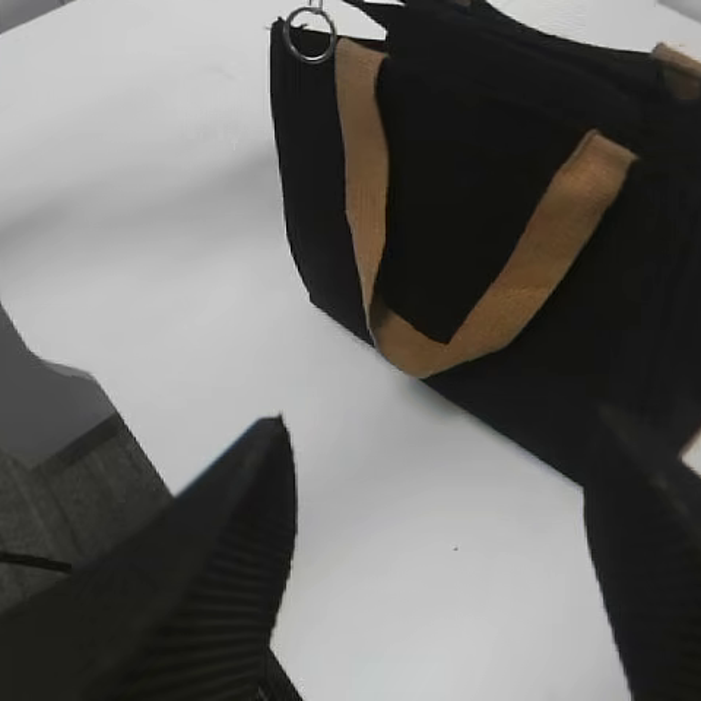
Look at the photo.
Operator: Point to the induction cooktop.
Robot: not found
